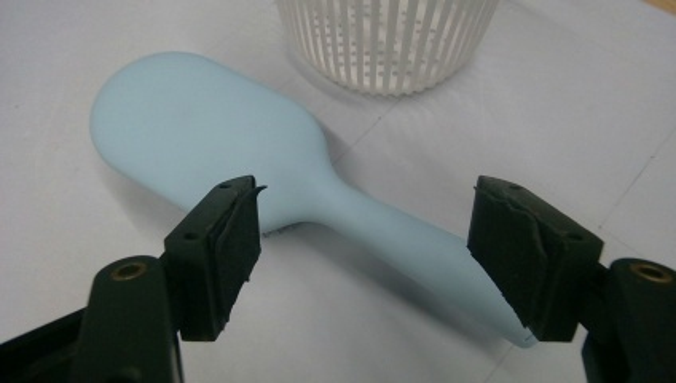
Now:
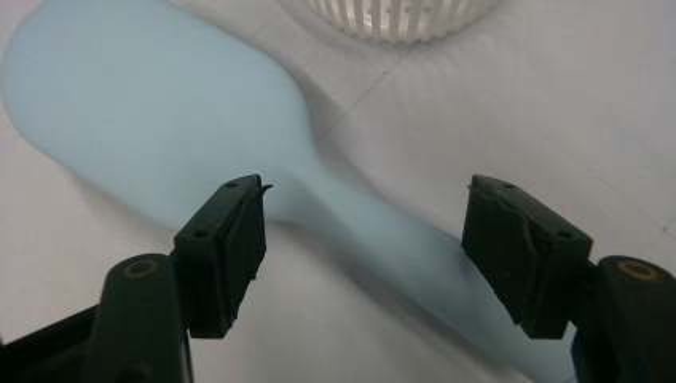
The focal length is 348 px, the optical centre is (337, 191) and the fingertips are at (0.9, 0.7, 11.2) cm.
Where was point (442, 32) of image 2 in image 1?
[421, 88]
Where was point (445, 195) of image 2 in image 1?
[435, 207]
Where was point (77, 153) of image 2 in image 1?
[142, 169]
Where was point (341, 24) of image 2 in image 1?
[346, 83]
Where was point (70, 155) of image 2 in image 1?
[136, 170]
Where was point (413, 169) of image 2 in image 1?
[407, 188]
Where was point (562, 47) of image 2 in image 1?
[510, 98]
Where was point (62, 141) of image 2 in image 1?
[131, 159]
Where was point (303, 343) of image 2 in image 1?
[322, 331]
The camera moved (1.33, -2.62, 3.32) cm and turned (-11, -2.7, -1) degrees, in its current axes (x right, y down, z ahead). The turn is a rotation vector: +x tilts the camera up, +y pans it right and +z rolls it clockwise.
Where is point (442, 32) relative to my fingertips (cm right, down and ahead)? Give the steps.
Match in image 1: (421, 88)
Lens distortion: small
With the camera's turn undone = (421, 88) rotated by (11, 2.7, 1) degrees = (449, 10)
Parallax in y = 10 − 32 = -22 px
Pixels from centre = 10 − 191 = -181 px
Depth = (focal length × move down − pixels from centre × move ahead) ÷ parallax = (348 × (-2.62) − (-181) × 3.32) ÷ (-22) = (-911.76 − (-600.92)) ÷ (-22) = -310.84 ÷ (-22) = 14.1 cm
Right of the camera = (x − centre x) × depth ÷ focal length = (442 − 337) × 14.1 ÷ 348 = 4.3 cm
Down from the camera = (y − centre y) × depth ÷ focal length = (32 − 191) × 14.1 ÷ 348 = -6.4 cm
Offset = (right, down, depth) − fingertips = (4.3, -6.4, 14.1) − (0.9, 0.7, 11.2) = (3.4, -7.1, 2.9) cm
Between the fingers? no
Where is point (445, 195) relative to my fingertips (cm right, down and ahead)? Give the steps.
Match in image 1: (435, 207)
Lens distortion: small
With the camera's turn undone = (435, 207) rotated by (11, 2.7, 1) degrees = (454, 141)
Parallax in y = 141 − 195 = -54 px
Pixels from centre = 141 − 191 = -50 px
Depth = (focal length × move down − pixels from centre × move ahead) ÷ parallax = (348 × (-2.62) − (-50) × 3.32) ÷ (-54) = (-911.76 − (-166)) ÷ (-54) = -745.76 ÷ (-54) = 13.8 cm
Right of the camera = (x − centre x) × depth ÷ focal length = (445 − 337) × 13.8 ÷ 348 = 4.3 cm
Down from the camera = (y − centre y) × depth ÷ focal length = (195 − 191) × 13.8 ÷ 348 = 0.2 cm
Offset = (right, down, depth) − fingertips = (4.3, 0.2, 13.8) − (0.9, 0.7, 11.2) = (3.4, -0.5, 2.6) cm
Between the fingers? no
